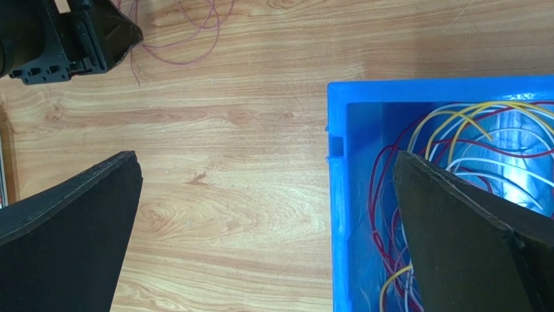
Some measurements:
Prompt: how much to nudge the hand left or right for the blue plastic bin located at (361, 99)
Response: Laterally, the blue plastic bin lies away from the gripper tips by 5.2 centimeters to the right.

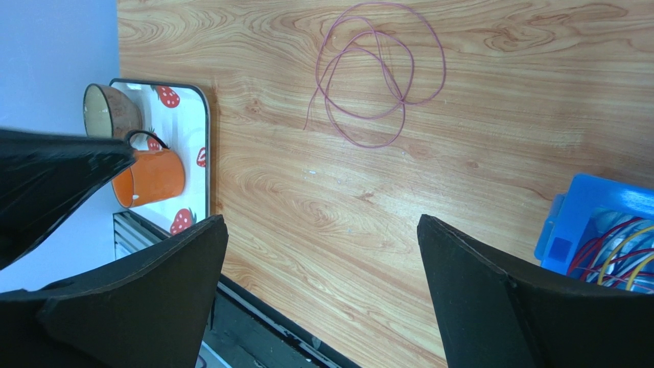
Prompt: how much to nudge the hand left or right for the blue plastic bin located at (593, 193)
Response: Laterally, the blue plastic bin lies away from the gripper tips by 12.0 centimeters to the right.

